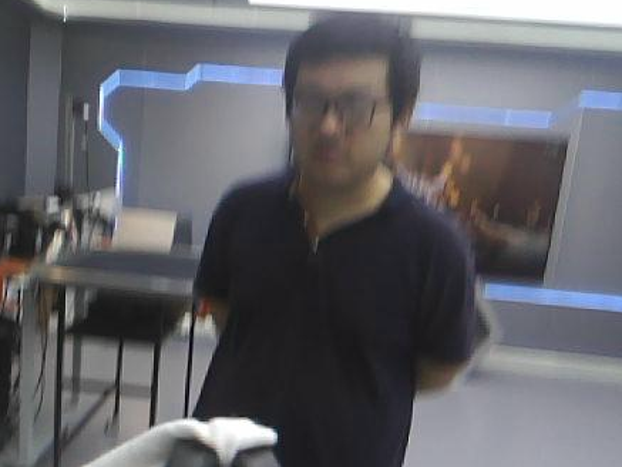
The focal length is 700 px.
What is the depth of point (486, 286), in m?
5.197
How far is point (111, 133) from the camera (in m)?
5.321
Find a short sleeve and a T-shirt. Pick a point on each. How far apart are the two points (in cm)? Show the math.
Short sleeve: pixel (449, 288), depth ≈ 97.3 cm
T-shirt: pixel (332, 323), depth ≈ 100.9 cm
Offset across the image ≈ 16.2 cm
Depth offset = 100.9 − 97.3 = 3.6 cm
Distance = √(offset across the image² + depth offset²) = √(16.2² + 3.6²) = 16.6 cm
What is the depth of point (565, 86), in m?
4.944
